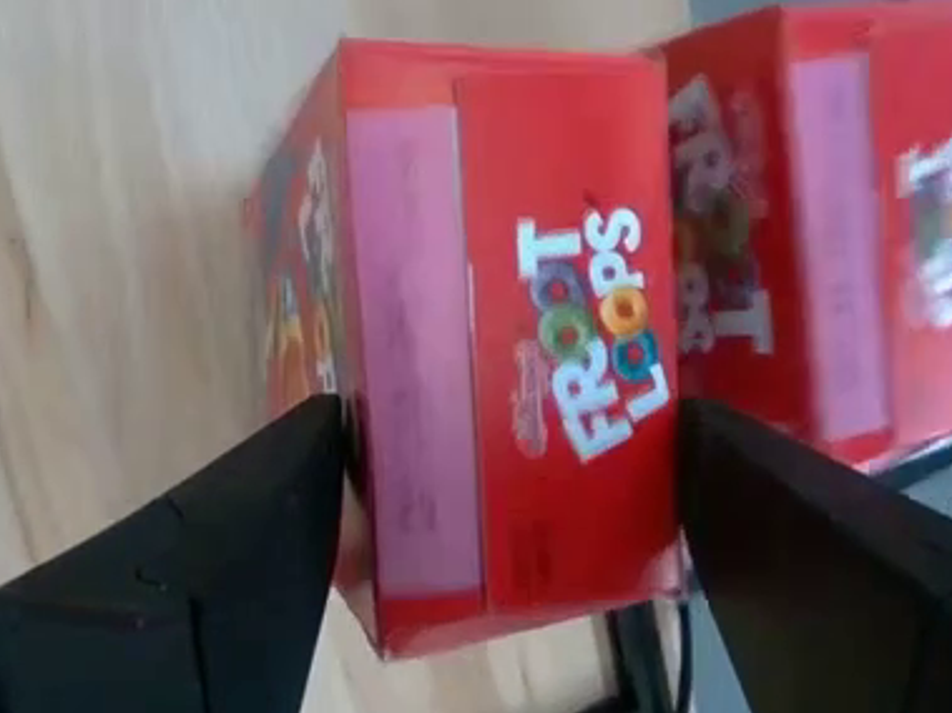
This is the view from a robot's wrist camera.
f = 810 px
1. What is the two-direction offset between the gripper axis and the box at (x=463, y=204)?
0.7 centimetres left, 3.3 centimetres up
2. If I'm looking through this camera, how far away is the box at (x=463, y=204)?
9.3 centimetres
